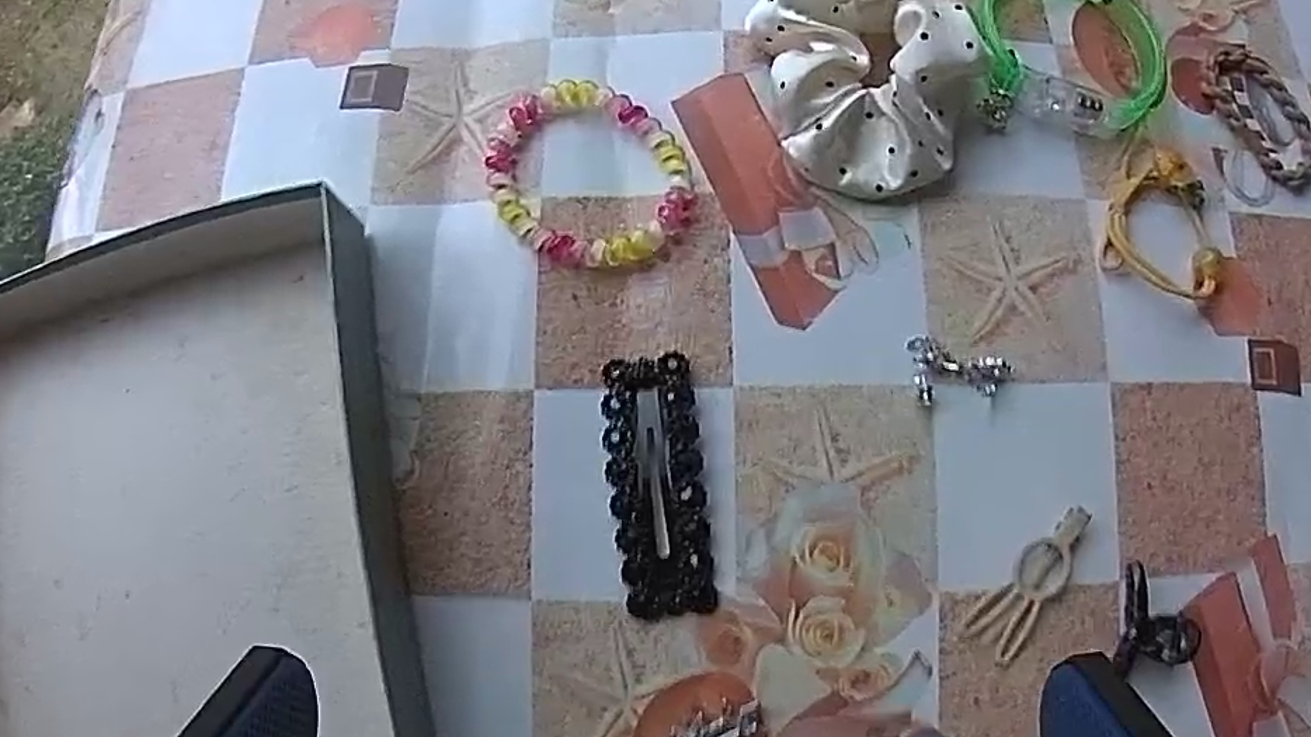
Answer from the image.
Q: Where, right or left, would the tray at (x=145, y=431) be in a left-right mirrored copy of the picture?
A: right
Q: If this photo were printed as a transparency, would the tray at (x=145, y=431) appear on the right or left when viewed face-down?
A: right
